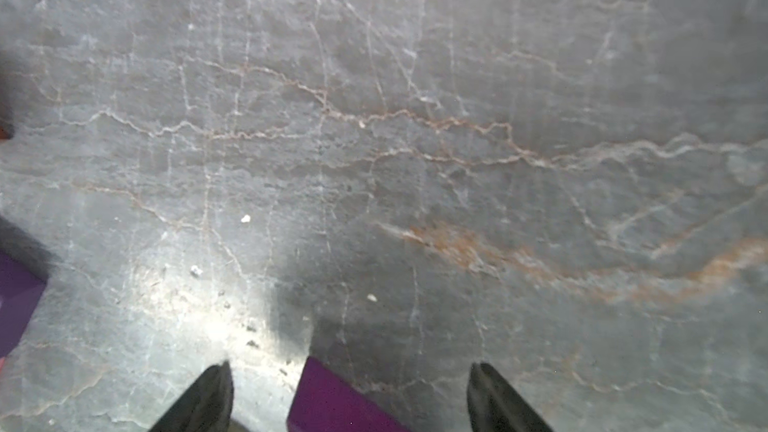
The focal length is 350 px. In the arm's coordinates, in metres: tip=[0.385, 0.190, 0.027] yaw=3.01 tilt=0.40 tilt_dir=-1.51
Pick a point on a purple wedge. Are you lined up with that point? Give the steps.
Purple wedge: at (358, 429)
Where the gripper would land: (357, 346)
Gap right in the picture ≈ 0.001 m
Gap up in the picture ≈ -0.016 m
Picture right, in the arm's axes = (cos(yaw), sin(yaw)) = (cos(3.01), sin(3.01)) = (-0.991, 0.131)
Picture up, in the arm's axes = (-sin(yaw), cos(yaw)) = (-0.131, -0.991)
Move = gap right · picture right + gap up · picture up = 0.001 · (-0.991, 0.131) + (-0.016) · (-0.131, -0.991) = (0.001, 0.016) m
New position = tip + move = (0.385, 0.190) + (0.001, 0.016) = (0.386, 0.206) m
Length of the move = √(0.001² + 0.016²) = 0.016 m
Lined up (within 0.02 m)? 0.016 < 0.02, so yes
